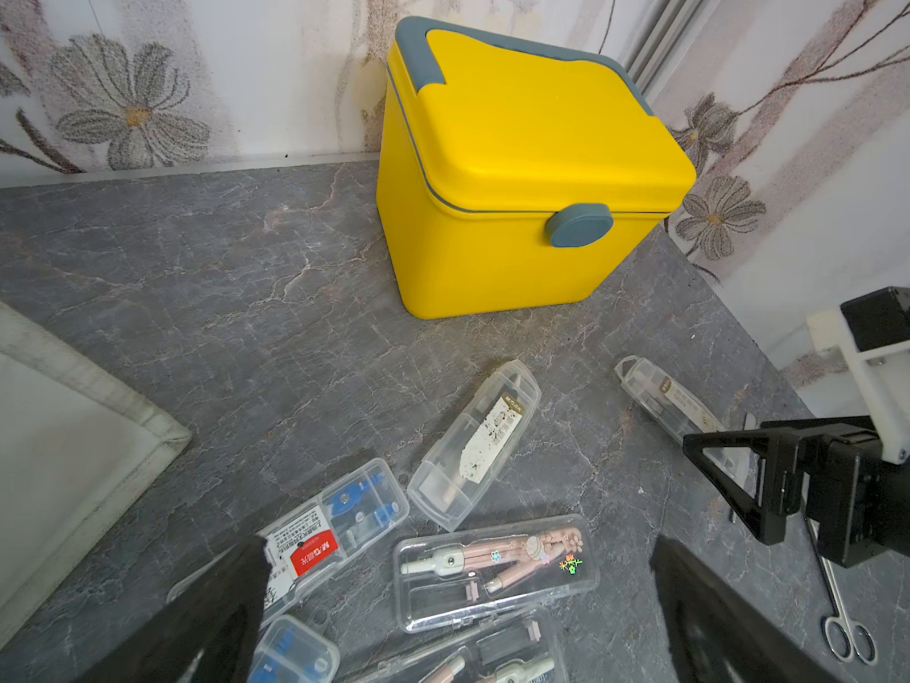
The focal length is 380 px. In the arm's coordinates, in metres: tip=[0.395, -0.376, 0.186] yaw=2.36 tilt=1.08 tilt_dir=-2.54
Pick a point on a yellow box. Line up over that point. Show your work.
Yellow box: pixel (532, 167)
Going straight down, the gripper lands at: (371, 583)
Offset right in the image ~ 0.047 m
Offset up in the image ~ 0.185 m
Image right, in the arm's axes = (cos(yaw), sin(yaw)) = (cos(2.36), sin(2.36)) = (-0.710, 0.704)
Image up, in the arm's axes = (-sin(yaw), cos(yaw)) = (-0.704, -0.710)
Move = offset right * image right + offset up * image up = 0.047 * (-0.710, 0.704) + 0.185 * (-0.704, -0.710) = (-0.164, -0.098) m
Goal = tip + move = (0.395, -0.376) + (-0.164, -0.098) = (0.231, -0.474) m
Distance to move = sqrt((-0.164)**2 + (-0.098)**2) = 0.191 m
Lined up to begin with (within 0.02 m)? 0.191 >= 0.02, so no
